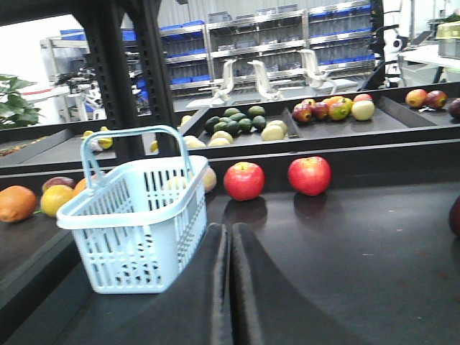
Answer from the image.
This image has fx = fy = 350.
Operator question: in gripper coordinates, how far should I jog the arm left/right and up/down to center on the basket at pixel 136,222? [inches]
left by 4.9, then down by 7.2
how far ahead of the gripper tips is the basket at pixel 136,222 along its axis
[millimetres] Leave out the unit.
331
